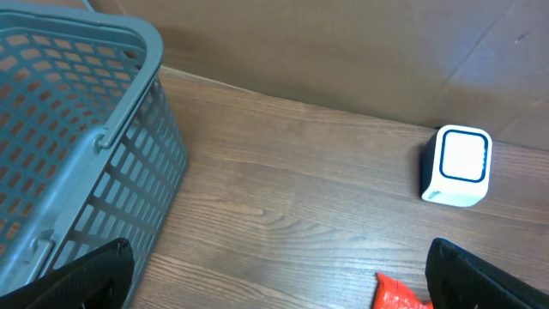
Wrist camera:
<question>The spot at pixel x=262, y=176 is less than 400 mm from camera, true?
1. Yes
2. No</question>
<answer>2.</answer>
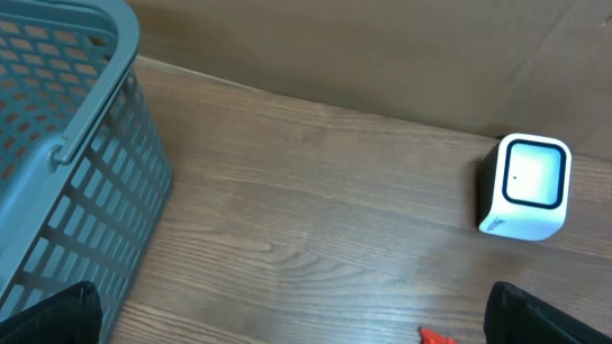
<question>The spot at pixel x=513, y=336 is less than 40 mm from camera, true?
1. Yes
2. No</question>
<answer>2.</answer>
